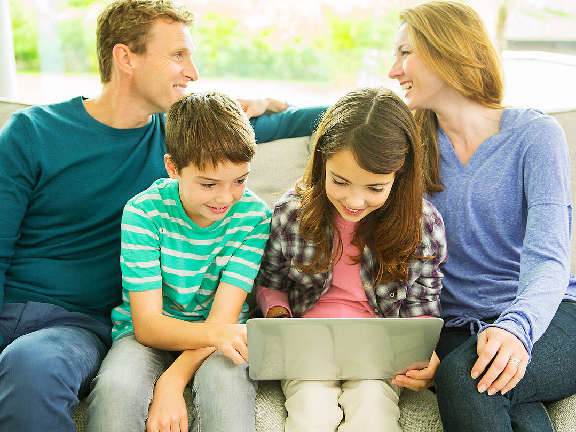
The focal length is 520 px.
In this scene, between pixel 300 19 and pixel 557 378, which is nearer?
pixel 557 378

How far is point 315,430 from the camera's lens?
3.74 ft

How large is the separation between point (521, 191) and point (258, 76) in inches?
86.1

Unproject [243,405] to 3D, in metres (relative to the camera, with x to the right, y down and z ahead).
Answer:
(-0.10, 0.42, 1.14)

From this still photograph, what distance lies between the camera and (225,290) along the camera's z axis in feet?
4.33

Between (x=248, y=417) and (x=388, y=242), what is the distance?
54 centimetres

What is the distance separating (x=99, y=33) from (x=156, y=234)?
0.70 m

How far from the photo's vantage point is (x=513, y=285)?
1.38 metres

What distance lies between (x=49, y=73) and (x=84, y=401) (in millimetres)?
2445

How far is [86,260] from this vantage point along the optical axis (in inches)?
57.7

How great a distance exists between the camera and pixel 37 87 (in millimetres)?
3097

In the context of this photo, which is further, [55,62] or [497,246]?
[55,62]

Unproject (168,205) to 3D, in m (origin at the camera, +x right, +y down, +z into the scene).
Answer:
(-0.31, -0.03, 1.34)

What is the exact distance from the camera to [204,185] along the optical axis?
4.08 ft

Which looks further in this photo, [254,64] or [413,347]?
[254,64]

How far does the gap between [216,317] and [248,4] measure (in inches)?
93.8

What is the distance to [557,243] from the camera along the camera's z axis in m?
1.27

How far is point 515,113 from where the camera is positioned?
151cm

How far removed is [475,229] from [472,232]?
0.04ft

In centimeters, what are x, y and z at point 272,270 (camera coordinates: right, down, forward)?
(-4, 15, 144)

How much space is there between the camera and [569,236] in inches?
51.8

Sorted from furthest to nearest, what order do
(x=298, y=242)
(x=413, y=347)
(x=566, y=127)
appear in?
(x=566, y=127) → (x=298, y=242) → (x=413, y=347)

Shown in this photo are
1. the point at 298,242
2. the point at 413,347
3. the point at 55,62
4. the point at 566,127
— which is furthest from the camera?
the point at 55,62
